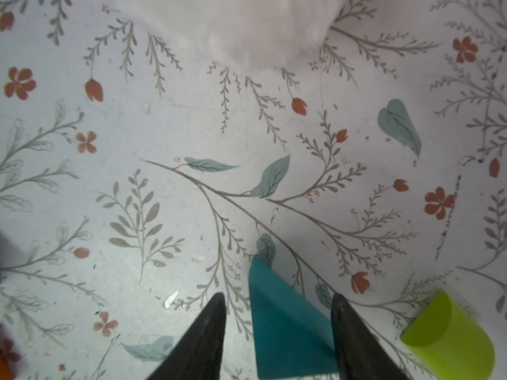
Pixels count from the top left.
[request] how far to the lime-green cylinder seen at column 451, row 339 from the fingertips
Answer in cm.
[reply] ~8.7 cm
[request] how far to the teal triangle seen at column 282, row 329 from the fingertips
Answer in cm.
[reply] ~0.8 cm
